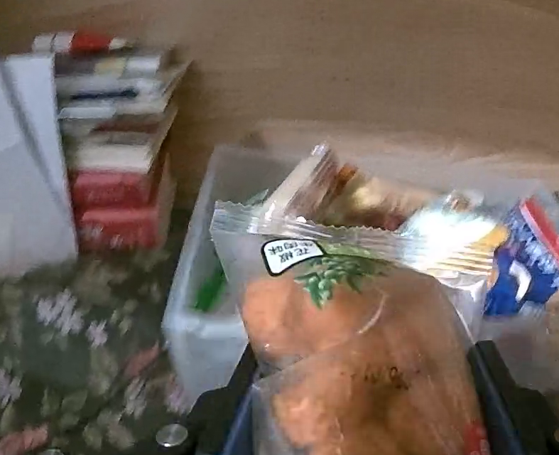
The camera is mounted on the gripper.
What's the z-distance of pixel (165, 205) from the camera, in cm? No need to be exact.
roughly 33 centimetres

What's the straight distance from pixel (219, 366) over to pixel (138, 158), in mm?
roughly 149 millimetres

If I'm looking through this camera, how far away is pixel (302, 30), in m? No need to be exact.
roughly 0.32 metres

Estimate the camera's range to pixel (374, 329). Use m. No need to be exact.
roughly 0.09 metres

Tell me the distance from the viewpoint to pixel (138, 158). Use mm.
roughly 269 millimetres

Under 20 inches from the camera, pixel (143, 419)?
yes

